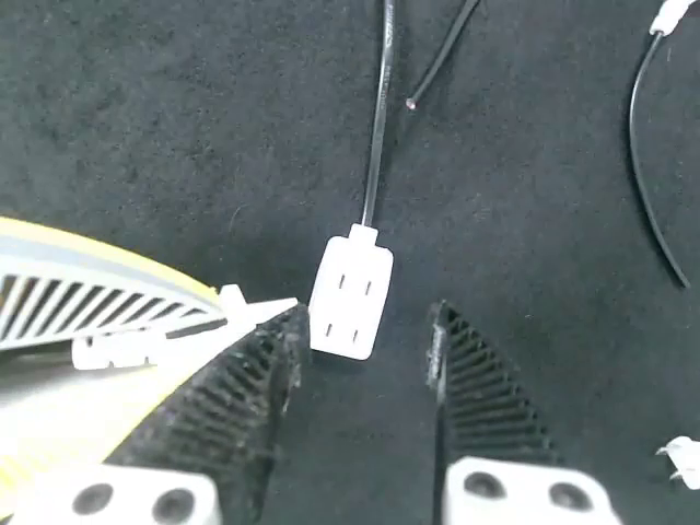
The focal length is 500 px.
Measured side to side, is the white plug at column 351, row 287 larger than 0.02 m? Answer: Yes.
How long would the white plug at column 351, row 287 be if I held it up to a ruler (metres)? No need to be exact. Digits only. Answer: 0.06
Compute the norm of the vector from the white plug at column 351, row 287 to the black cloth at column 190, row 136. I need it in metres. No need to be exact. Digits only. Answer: 0.10
